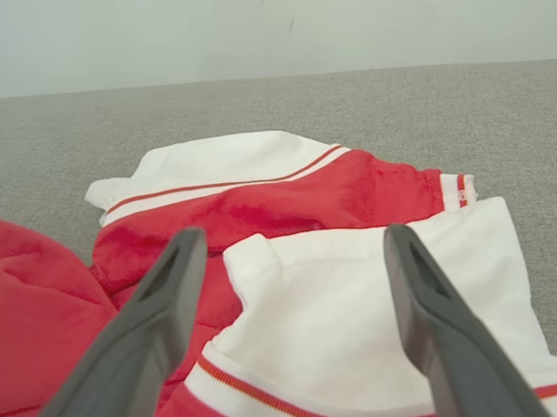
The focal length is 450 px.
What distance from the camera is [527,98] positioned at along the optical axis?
1.065 feet

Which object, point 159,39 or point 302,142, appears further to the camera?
point 159,39

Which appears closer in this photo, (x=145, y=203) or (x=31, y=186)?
(x=145, y=203)

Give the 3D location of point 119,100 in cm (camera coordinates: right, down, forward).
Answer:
(-15.3, -10.5, 44.9)

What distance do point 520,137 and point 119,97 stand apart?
367 mm

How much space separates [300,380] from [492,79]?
1.028 ft

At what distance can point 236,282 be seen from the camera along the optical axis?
0.623ft

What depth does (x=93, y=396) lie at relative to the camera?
0.221 ft

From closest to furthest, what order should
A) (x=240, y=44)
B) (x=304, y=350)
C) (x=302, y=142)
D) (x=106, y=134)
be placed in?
(x=304, y=350) → (x=302, y=142) → (x=106, y=134) → (x=240, y=44)

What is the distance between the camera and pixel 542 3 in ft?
1.69

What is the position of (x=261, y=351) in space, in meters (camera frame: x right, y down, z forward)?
(-0.007, 0.057, 0.174)

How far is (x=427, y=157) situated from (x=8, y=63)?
0.70 metres

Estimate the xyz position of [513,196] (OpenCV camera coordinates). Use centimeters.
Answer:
(13.1, -0.7, 23.8)

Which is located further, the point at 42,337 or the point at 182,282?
the point at 42,337

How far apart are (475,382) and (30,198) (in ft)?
1.07

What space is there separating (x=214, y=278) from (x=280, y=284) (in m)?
0.04

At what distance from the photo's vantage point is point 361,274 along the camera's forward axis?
7.40 inches

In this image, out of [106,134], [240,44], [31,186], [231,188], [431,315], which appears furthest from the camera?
[240,44]

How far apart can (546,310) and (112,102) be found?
410mm

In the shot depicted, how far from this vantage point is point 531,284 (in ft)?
0.64

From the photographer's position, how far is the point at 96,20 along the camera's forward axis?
0.65m

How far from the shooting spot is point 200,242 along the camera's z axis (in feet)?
0.35

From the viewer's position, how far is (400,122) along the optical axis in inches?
12.57
